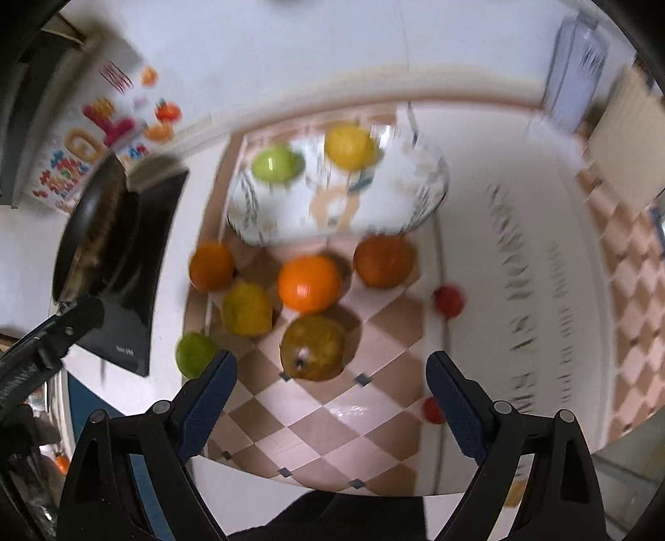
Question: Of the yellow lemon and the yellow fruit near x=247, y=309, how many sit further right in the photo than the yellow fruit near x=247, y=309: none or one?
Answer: one

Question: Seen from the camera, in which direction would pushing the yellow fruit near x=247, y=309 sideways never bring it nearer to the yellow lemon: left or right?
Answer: left

